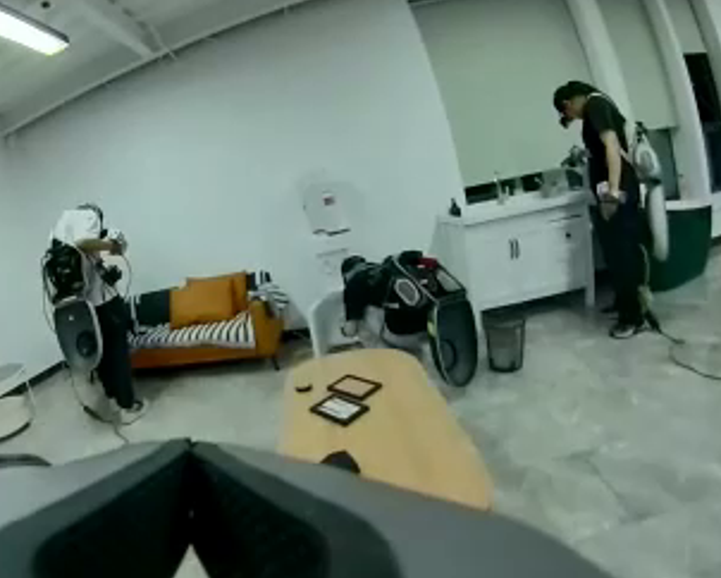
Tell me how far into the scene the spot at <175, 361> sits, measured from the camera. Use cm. 231.5 centimeters
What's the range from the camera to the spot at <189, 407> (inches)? 78.4 inches
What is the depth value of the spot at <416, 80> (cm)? 268.5 centimeters
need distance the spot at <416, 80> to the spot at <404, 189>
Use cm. 84.6 centimeters
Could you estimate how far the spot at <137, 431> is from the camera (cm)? 172.6 centimeters
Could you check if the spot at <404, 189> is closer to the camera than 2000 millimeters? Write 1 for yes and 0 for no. 0
